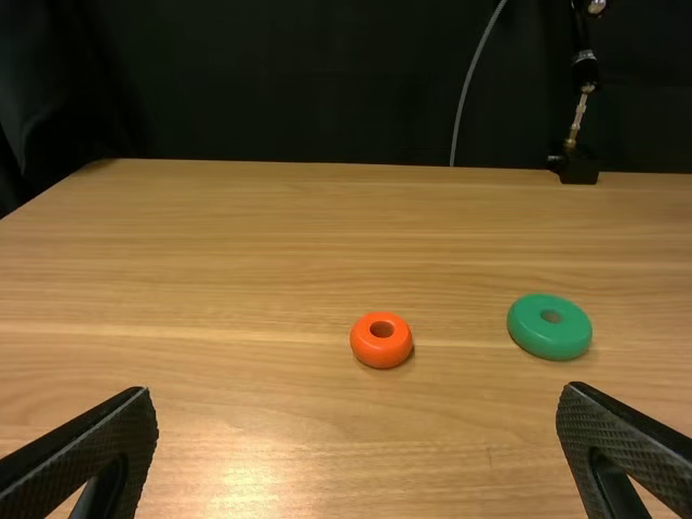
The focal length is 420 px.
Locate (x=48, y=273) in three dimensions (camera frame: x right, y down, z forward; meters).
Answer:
(-0.273, 0.014, 0.379)

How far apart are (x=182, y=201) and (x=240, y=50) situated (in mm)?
269

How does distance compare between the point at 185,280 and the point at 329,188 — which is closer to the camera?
the point at 185,280

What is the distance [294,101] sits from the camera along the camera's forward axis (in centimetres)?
65.4

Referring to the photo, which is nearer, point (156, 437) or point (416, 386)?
point (156, 437)

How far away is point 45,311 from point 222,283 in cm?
13.8

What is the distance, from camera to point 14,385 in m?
0.27

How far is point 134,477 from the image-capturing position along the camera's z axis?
0.07 metres

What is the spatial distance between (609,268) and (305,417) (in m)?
0.32

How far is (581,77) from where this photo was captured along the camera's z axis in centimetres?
54.3

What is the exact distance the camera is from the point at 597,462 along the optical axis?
6.9 cm

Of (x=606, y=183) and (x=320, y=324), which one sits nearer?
(x=320, y=324)

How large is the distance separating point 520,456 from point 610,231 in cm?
31.8

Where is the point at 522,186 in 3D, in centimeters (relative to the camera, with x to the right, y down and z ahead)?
(22.6, -9.3, 55.1)

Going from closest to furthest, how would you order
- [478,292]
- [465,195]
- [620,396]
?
[620,396]
[478,292]
[465,195]

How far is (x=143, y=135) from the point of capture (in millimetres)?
699

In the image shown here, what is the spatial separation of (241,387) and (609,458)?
0.799 ft

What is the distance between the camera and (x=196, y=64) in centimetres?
63.4

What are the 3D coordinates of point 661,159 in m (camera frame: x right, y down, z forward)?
(0.514, -0.162, 0.690)

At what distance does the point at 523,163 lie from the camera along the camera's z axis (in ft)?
2.24

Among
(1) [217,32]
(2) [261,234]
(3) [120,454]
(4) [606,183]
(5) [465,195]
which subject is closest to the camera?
(3) [120,454]

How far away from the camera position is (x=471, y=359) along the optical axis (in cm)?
29.8

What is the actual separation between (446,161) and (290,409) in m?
0.54
